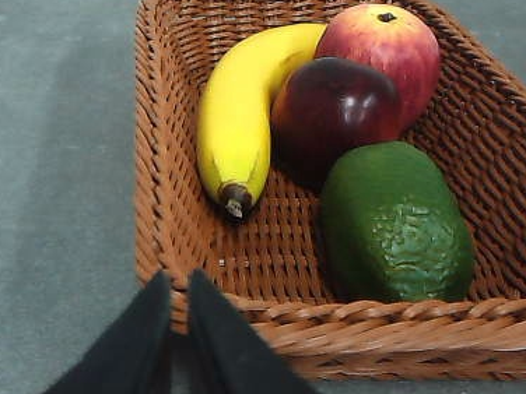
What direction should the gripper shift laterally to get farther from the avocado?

left

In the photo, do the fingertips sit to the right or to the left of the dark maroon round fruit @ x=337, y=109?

left

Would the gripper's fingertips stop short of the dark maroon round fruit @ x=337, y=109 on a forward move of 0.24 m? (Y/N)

N

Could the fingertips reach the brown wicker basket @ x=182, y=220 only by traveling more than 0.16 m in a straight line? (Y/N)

N

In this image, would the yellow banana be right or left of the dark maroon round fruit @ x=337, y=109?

left

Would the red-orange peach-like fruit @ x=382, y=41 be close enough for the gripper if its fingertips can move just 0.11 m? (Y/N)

N

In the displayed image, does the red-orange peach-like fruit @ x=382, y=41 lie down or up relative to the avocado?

up

